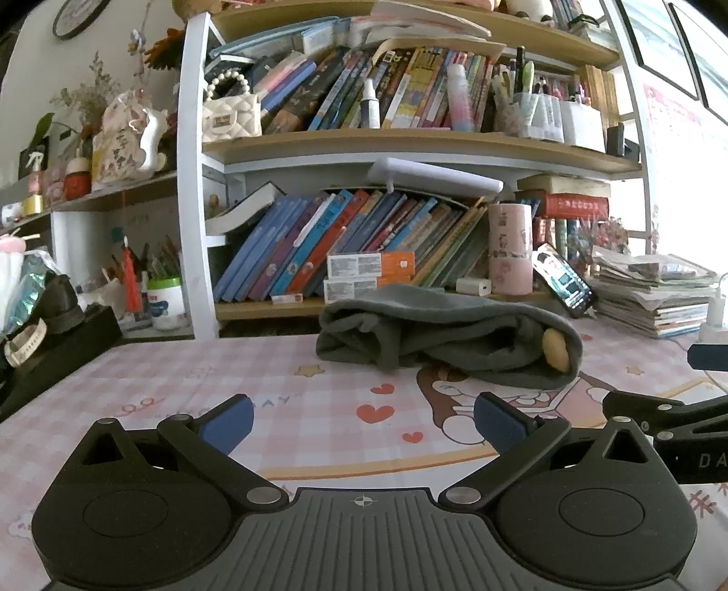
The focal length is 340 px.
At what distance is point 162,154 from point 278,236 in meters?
0.272

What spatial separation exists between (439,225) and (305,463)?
501mm

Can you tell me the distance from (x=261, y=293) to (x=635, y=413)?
58.1cm

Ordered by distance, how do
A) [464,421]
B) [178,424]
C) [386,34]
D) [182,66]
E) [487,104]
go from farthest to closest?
[487,104] → [386,34] → [182,66] → [464,421] → [178,424]

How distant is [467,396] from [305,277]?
15.02 inches

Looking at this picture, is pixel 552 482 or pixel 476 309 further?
pixel 476 309

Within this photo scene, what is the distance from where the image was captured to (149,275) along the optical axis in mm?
650

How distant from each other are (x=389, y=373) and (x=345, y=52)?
1.883 feet

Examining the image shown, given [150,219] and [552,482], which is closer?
[552,482]

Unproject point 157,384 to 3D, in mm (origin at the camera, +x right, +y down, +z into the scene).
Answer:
(-252, 85, 354)

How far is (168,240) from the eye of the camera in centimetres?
69.8

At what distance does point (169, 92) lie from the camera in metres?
0.612

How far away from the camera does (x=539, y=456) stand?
0.068 metres

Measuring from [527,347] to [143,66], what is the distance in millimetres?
982

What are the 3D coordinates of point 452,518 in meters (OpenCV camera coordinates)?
(0.016, 0.037, 0.053)

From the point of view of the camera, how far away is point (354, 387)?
0.349m

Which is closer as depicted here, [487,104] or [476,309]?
[476,309]

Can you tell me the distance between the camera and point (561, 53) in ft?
1.688

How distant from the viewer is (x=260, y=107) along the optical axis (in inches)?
20.21

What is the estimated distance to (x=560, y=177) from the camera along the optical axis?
59.1 centimetres

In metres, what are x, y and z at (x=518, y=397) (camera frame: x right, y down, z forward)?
(0.149, 0.079, 0.299)

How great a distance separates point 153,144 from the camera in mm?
456

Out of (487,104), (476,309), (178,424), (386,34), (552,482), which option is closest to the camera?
(552,482)
